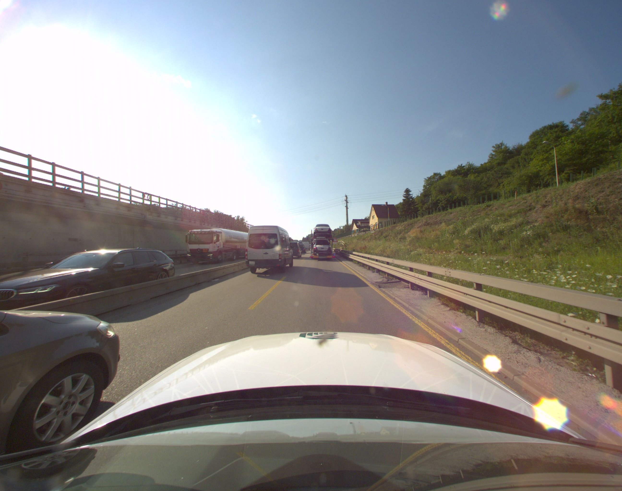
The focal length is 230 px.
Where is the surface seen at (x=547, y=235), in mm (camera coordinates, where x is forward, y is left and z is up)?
(13554, -13535, 515)

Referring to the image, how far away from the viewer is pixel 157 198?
22355mm

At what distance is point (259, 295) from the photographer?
7.23 m

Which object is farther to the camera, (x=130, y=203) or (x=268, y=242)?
(x=130, y=203)

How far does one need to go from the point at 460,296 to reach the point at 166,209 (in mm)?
26515

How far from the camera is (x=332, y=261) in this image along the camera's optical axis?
890 inches

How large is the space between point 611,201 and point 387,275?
537 inches

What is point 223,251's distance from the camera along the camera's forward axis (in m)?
24.1

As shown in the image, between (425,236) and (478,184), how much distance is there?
29.9 m

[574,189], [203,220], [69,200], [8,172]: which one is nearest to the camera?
[8,172]

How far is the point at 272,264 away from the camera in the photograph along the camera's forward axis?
11.8 m

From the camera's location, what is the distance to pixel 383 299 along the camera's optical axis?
639 cm

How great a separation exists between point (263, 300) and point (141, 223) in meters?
20.5

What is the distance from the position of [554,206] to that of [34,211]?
100ft

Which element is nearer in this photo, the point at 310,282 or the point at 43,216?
the point at 310,282

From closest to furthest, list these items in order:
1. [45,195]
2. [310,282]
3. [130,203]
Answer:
[310,282], [45,195], [130,203]

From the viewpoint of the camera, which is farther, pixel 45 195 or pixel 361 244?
pixel 361 244

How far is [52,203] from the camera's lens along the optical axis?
13.6 meters

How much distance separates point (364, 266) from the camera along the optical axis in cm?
1680

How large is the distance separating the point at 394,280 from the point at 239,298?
604cm

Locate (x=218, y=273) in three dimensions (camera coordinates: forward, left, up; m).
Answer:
(11.52, 4.82, -1.43)

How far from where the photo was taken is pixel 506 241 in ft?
49.9

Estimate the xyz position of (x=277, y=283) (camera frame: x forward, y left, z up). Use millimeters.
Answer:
(9641, 1565, -1592)
